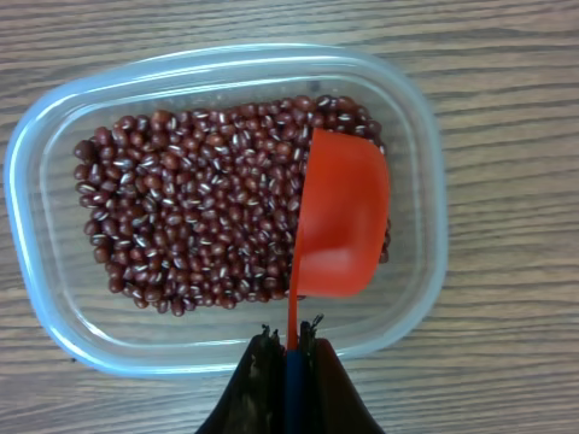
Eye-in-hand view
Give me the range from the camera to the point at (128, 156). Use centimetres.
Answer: 17.0 centimetres.
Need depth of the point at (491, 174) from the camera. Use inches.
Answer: 8.2 inches.
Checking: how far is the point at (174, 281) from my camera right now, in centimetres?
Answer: 18.6 centimetres.
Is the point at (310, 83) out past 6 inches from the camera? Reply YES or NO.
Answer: YES.
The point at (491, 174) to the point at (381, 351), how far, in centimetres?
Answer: 11.8 centimetres.
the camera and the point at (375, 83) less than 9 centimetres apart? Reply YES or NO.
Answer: NO.
